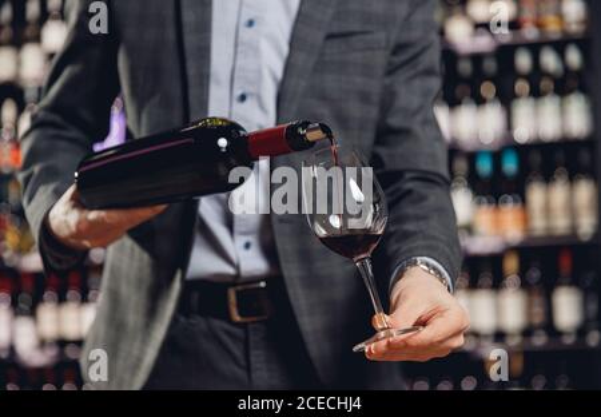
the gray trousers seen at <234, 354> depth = 186 cm
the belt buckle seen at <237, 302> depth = 185 cm
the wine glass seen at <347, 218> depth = 159 cm
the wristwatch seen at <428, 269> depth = 169 cm
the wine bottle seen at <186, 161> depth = 165 cm
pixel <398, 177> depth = 191 cm
